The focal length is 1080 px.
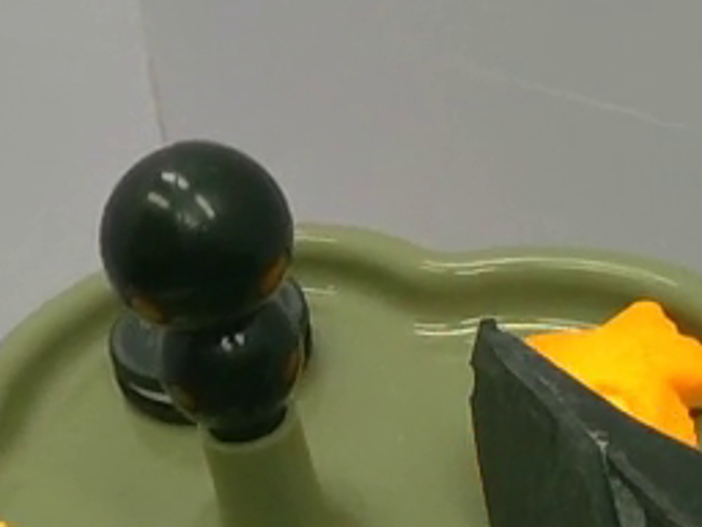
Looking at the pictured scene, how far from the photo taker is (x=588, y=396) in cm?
11.9

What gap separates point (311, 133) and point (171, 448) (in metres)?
0.319

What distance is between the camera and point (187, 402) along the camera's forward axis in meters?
0.167

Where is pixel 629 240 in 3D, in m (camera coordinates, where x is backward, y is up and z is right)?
(-0.398, 0.009, 0.100)

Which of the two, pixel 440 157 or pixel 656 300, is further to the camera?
pixel 440 157

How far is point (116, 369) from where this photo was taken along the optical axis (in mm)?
239

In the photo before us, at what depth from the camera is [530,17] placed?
38.9 centimetres

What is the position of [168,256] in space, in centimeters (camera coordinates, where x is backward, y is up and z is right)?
(-15.0, 0.1, -2.6)

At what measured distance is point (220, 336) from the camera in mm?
160

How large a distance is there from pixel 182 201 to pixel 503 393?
0.171 ft

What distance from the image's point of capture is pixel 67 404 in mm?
239

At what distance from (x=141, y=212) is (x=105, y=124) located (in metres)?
0.475

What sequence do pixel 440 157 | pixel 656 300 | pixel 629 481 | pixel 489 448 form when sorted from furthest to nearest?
pixel 440 157 > pixel 656 300 > pixel 489 448 > pixel 629 481

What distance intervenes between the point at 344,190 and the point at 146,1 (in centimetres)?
16.9

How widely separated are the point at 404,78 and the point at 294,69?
0.077 metres

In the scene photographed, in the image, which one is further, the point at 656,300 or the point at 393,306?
the point at 393,306

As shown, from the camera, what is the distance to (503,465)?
13.2cm

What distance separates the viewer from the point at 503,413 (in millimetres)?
131

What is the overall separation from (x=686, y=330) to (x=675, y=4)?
0.161 meters

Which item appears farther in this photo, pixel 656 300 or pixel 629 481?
pixel 656 300

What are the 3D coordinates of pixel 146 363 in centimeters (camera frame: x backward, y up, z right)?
(-23.2, -2.2, -4.4)

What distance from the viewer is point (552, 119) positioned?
0.403 metres

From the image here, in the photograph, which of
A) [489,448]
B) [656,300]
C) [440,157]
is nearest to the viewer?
[489,448]
